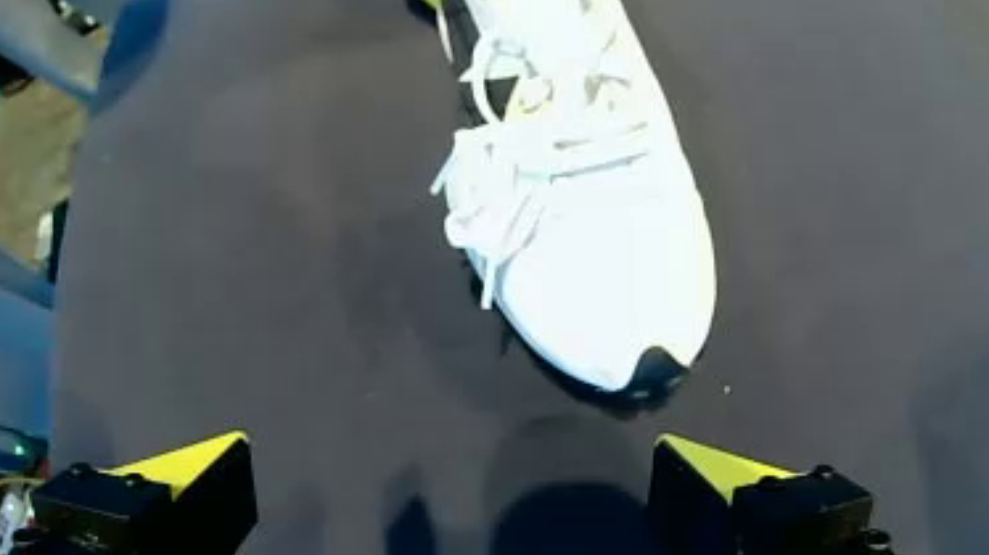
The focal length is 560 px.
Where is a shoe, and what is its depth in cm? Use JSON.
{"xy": [577, 220], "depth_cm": 20.6}
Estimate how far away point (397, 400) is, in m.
0.255
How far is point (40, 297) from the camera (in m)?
0.600
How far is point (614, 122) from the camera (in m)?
0.194
